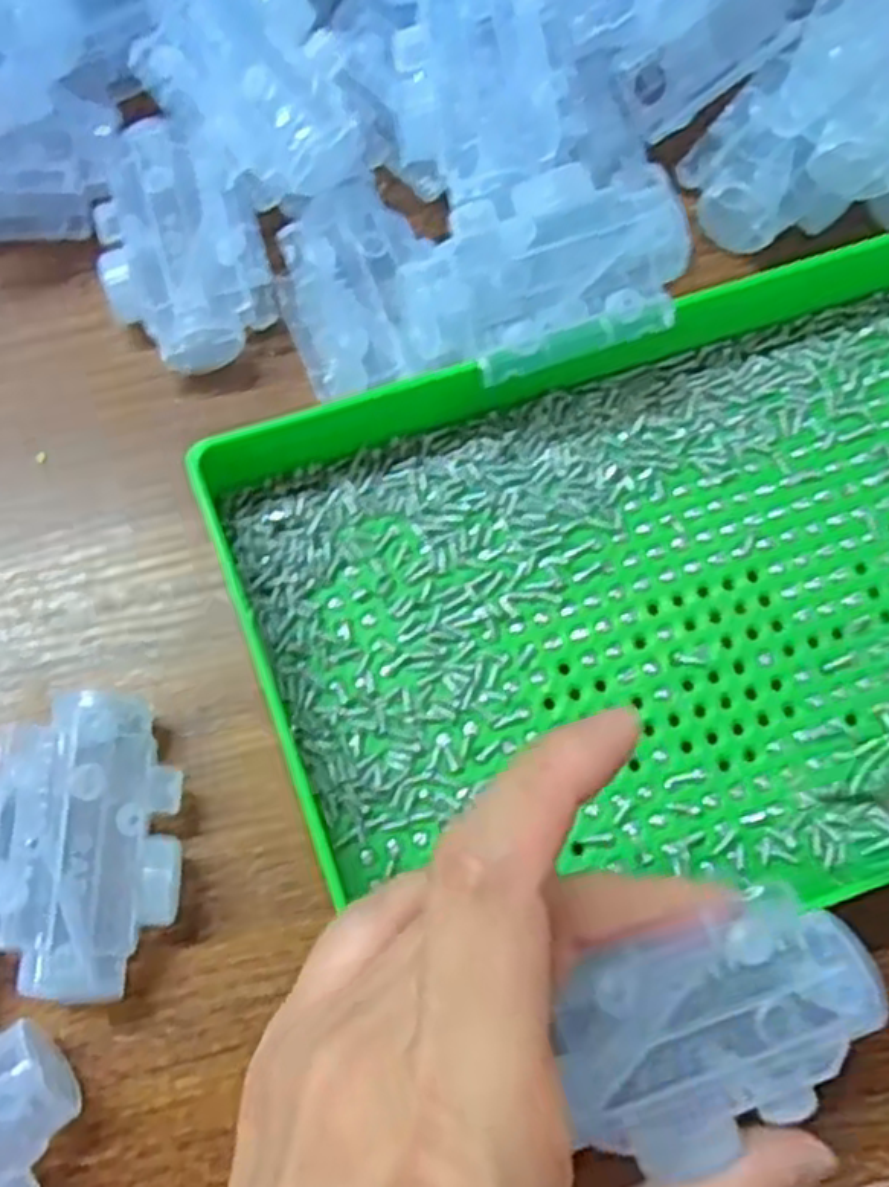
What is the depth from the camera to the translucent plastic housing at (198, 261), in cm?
29.2
